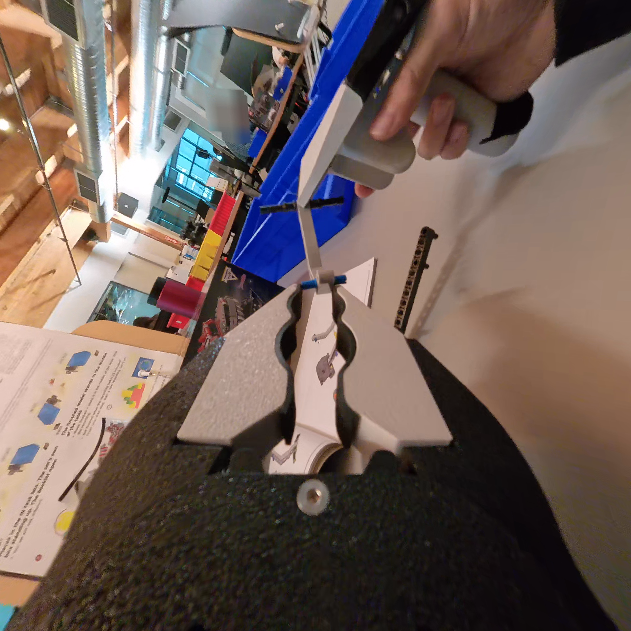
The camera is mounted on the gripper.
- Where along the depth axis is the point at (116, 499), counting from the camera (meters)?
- About 0.053m.
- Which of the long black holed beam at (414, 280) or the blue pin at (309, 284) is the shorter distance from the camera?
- The blue pin.
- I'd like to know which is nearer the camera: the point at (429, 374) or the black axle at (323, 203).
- The point at (429, 374).
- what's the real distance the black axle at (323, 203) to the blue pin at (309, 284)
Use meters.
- About 0.068m.
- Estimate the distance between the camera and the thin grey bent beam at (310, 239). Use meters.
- About 0.169m.
